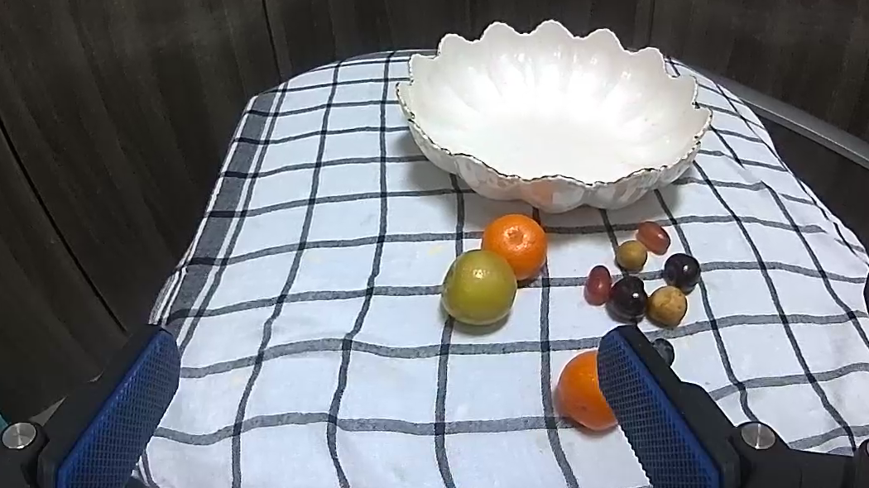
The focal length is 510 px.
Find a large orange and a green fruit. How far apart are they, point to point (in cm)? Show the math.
Large orange: at (520, 239), depth ≈ 33.5 cm
Green fruit: at (478, 287), depth ≈ 29.7 cm
Gap across the image ≈ 4.3 cm
Depth gap = 33.5 − 29.7 = 3.8 cm
Straight-line distance = √(gap across the image² + depth gap²) = √(4.3² + 3.8²) = 5.7 cm
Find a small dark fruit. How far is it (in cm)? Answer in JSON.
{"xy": [681, 269], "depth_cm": 31.0}
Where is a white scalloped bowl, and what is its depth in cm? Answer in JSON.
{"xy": [552, 119], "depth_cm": 49.8}
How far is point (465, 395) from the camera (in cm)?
27.7
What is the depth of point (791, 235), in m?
0.328
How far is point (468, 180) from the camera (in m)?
0.373
